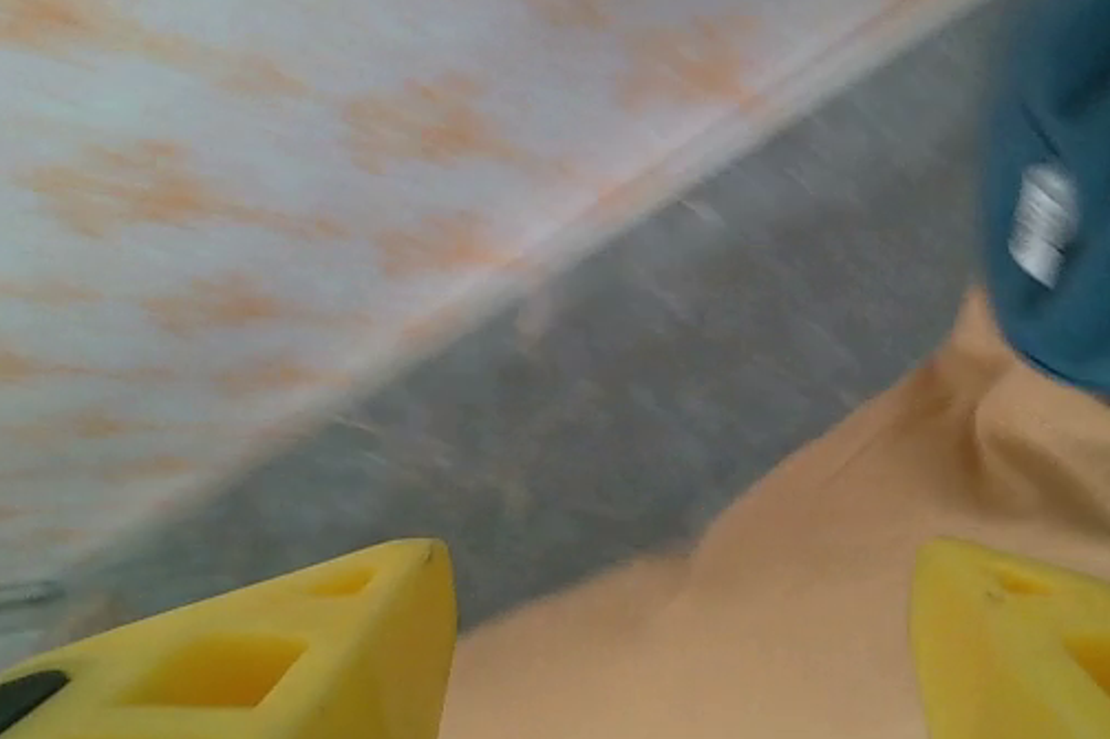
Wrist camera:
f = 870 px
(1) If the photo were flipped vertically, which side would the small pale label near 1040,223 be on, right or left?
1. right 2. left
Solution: 1.
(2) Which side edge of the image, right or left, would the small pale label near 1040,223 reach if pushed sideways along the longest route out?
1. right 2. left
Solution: 2.
